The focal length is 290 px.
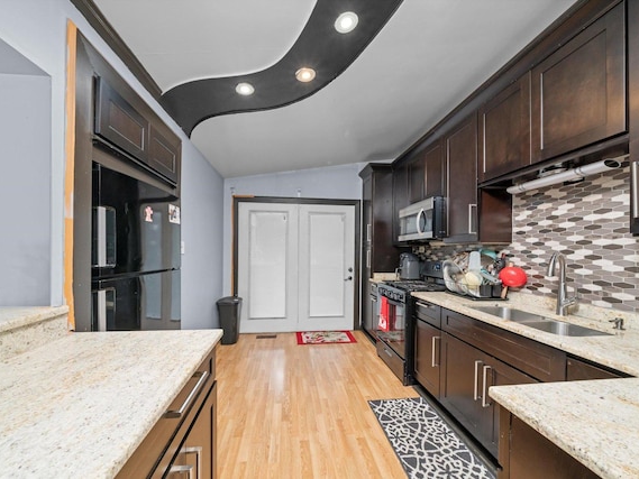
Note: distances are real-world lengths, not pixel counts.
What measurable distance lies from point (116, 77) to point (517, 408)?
7.25ft

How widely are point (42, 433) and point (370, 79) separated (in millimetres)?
2316

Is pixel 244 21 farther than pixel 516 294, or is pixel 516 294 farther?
pixel 516 294

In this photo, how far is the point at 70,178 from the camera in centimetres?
120

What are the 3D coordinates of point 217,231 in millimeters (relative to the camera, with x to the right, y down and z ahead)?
(-1384, -107, 3907)

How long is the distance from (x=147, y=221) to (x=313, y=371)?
83.7 inches

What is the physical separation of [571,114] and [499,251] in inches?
48.2

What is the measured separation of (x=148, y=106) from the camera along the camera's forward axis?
1918mm

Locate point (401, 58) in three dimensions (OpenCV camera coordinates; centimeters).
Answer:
(52, -115, 185)

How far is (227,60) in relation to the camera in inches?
70.0

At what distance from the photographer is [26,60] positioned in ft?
3.47

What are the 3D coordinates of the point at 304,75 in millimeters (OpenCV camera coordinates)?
(-100, -1120, 1973)

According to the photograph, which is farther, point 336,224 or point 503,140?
point 336,224

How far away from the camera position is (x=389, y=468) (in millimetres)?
1666

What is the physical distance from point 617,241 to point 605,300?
322 mm

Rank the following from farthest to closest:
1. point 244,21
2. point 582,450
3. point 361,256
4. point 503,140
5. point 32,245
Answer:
point 361,256, point 503,140, point 244,21, point 32,245, point 582,450

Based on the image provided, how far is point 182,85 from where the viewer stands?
6.73ft

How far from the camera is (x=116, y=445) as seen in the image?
1.71 ft

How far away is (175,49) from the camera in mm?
1661

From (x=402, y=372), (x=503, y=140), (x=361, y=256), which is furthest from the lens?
(x=361, y=256)

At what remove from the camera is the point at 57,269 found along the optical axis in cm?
116

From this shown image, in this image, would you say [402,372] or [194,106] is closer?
[194,106]

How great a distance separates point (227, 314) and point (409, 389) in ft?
7.70
